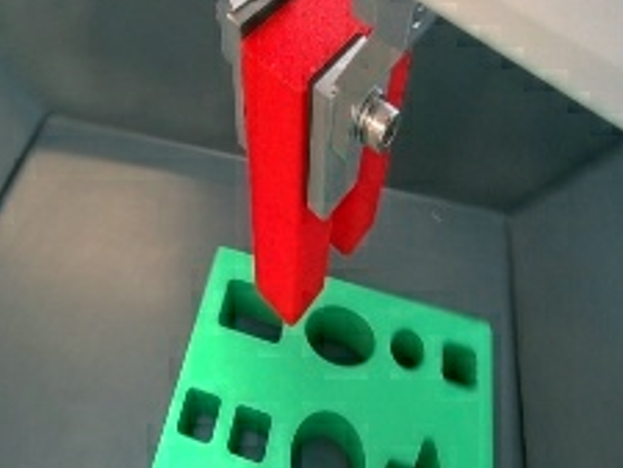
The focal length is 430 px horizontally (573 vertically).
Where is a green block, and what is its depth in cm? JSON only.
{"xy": [344, 452], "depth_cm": 34.6}
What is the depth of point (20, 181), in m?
0.476
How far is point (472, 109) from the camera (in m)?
0.385
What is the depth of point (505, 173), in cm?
41.4
